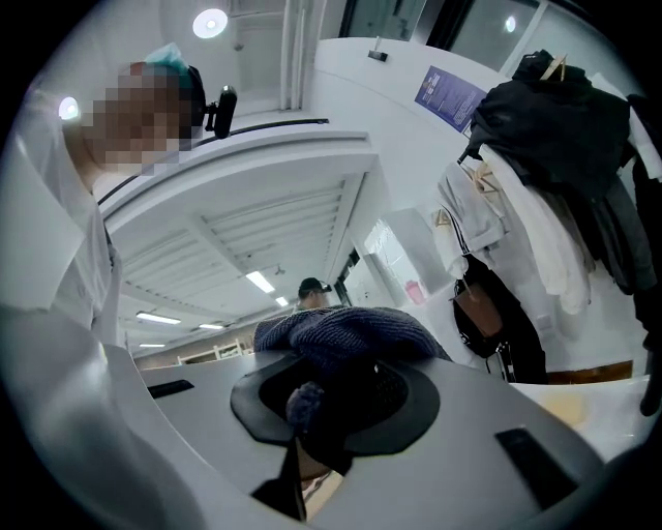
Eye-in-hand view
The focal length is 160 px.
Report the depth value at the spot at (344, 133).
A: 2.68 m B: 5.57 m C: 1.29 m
C
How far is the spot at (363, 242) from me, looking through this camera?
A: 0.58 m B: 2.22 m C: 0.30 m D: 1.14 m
B
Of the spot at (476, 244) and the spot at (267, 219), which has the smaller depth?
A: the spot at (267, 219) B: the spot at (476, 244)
B
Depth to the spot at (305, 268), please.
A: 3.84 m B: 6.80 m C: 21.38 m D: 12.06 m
A
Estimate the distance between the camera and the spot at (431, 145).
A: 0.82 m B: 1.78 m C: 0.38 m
A
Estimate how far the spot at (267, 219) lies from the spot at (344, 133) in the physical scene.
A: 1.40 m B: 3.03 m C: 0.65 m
A
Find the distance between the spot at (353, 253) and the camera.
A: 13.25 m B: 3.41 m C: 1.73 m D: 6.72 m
B
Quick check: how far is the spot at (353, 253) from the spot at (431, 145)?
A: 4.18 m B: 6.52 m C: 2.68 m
C
